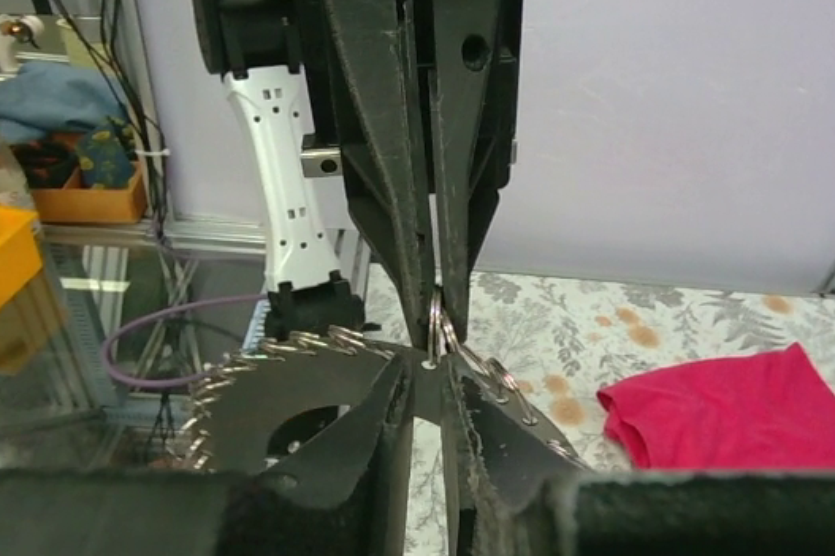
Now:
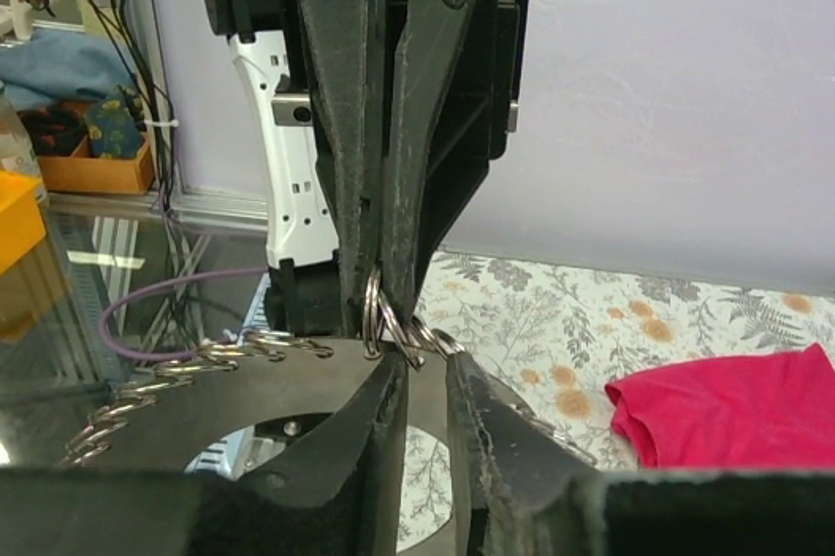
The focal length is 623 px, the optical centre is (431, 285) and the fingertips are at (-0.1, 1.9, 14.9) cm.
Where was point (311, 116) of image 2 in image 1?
[339, 166]
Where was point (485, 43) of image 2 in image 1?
[492, 93]
